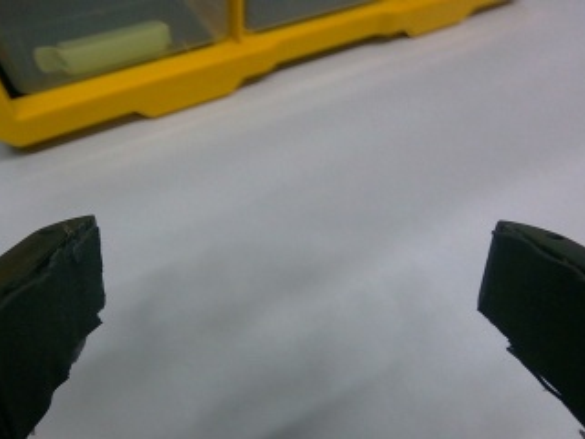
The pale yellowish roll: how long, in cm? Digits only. 6.3
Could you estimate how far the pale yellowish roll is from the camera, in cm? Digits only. 18.8
